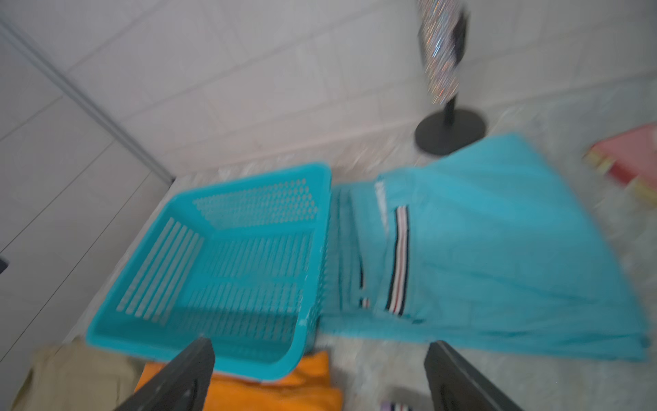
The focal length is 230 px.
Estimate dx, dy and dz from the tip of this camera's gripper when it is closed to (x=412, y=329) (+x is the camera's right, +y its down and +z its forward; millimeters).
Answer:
(99, 71, 157)

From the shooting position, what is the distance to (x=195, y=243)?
0.488 m

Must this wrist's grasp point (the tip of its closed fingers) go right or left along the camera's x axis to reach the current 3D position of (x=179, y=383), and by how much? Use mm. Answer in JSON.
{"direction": "left", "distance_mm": 46}

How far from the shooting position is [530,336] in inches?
8.54

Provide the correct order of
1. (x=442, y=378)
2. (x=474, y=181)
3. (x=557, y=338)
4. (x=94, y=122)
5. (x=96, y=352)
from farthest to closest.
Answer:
(x=94, y=122), (x=96, y=352), (x=474, y=181), (x=557, y=338), (x=442, y=378)

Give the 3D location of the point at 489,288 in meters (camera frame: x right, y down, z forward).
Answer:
(0.177, 0.076, 0.242)

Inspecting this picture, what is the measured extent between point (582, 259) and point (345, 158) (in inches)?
15.13

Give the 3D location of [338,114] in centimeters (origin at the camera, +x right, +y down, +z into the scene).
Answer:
(3.6, -19.8, 50.4)

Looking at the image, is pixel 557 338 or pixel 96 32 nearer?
pixel 557 338

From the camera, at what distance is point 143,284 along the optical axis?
0.407 meters

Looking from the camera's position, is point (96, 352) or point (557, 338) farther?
point (96, 352)

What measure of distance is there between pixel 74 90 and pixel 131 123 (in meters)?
0.143

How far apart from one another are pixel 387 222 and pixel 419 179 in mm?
79

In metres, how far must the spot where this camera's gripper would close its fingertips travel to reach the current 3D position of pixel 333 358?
0.233

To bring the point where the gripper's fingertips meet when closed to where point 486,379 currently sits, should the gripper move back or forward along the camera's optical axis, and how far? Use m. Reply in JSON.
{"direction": "back", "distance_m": 0.024}

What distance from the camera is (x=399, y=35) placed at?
1.254 ft

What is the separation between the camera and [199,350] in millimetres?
85

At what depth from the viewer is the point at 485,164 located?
1.064ft

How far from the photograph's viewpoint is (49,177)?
0.584 metres

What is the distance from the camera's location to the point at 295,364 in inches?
8.19

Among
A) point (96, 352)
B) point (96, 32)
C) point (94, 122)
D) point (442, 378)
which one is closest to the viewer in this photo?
point (442, 378)

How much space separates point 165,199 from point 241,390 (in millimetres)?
653

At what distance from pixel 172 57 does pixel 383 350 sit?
641mm

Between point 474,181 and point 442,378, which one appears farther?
point 474,181

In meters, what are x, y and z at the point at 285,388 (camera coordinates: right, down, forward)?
(-0.045, 0.204, 0.284)

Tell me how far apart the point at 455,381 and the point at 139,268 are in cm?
46.3

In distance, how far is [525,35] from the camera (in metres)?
0.362
